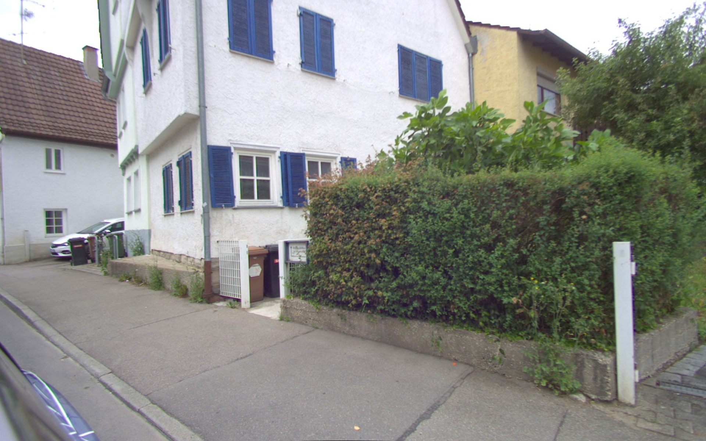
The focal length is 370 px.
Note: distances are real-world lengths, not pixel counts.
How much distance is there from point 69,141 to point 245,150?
1344cm

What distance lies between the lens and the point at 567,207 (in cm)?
288

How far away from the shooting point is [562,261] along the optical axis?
2.87 meters

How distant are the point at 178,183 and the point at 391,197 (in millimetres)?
5483

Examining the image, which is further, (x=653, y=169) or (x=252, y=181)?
(x=252, y=181)

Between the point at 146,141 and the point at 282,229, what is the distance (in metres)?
4.41

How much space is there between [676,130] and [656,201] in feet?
21.9

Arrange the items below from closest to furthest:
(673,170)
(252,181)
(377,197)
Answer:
(673,170) → (377,197) → (252,181)

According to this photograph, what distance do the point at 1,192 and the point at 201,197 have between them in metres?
13.3

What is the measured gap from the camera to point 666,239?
2.86 m

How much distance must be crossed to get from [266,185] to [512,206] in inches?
198

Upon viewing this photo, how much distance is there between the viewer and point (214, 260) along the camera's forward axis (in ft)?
20.7

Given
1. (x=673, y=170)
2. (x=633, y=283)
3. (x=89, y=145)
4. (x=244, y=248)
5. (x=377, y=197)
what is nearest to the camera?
(x=633, y=283)

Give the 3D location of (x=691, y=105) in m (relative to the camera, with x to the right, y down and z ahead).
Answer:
(6.72, -2.17, 7.17)

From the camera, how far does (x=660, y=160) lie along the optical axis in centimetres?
269

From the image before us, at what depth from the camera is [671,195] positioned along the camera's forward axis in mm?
2975

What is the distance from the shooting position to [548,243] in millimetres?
3094

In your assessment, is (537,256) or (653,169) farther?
(537,256)

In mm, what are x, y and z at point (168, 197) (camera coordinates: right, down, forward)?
(-4045, -469, 8300)

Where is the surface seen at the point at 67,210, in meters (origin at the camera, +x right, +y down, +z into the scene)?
(-12.07, -0.35, 15.78)

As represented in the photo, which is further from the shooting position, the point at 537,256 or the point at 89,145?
the point at 89,145

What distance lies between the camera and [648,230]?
2757 millimetres

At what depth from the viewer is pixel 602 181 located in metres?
2.71
